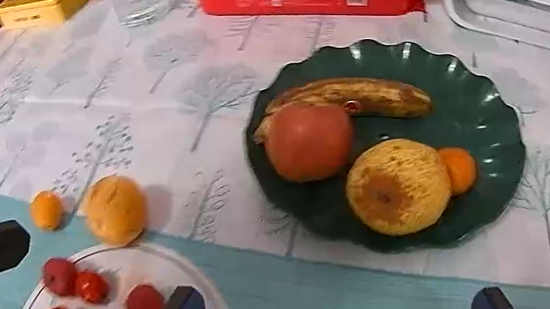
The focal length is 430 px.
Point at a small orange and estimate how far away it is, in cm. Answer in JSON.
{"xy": [459, 168], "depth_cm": 31.0}
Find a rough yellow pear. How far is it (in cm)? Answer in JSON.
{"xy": [398, 187], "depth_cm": 26.9}
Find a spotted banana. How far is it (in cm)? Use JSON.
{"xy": [357, 98], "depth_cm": 36.3}
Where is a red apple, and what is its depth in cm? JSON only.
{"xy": [309, 142], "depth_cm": 30.8}
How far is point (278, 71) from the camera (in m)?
0.438
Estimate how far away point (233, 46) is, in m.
0.469
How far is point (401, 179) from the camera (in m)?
0.268
